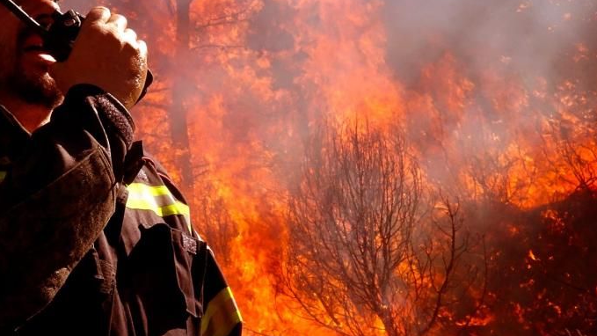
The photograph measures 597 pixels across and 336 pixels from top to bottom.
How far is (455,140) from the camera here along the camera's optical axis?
14.5m

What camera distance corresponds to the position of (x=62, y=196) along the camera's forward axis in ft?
4.89

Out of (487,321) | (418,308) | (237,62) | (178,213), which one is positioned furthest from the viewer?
(237,62)

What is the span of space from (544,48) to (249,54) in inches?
211

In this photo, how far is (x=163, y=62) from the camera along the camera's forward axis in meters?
15.0

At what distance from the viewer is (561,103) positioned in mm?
15627

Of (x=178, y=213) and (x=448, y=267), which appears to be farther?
(x=448, y=267)

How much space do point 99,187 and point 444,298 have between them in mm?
11091

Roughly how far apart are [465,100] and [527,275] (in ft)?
11.1

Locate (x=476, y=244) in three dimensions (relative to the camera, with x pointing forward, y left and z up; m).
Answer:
(12.53, -2.51, -1.08)

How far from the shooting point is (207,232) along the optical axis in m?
11.9

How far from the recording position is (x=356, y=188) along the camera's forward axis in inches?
404

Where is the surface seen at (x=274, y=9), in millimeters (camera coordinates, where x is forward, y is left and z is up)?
(15741, 440, 2925)

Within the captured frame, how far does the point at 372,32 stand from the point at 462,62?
177 centimetres

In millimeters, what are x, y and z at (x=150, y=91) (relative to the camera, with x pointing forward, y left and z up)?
(14963, 2612, 1362)

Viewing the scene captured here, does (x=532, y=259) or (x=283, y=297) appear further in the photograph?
(x=532, y=259)

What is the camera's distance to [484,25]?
16.4m

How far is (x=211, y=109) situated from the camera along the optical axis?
1548 cm

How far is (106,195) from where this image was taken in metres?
1.58

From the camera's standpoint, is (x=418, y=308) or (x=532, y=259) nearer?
(x=418, y=308)

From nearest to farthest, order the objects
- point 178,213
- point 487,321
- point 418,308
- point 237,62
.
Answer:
1. point 178,213
2. point 418,308
3. point 487,321
4. point 237,62

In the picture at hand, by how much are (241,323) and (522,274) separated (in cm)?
1275

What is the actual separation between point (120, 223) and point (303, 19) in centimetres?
1436
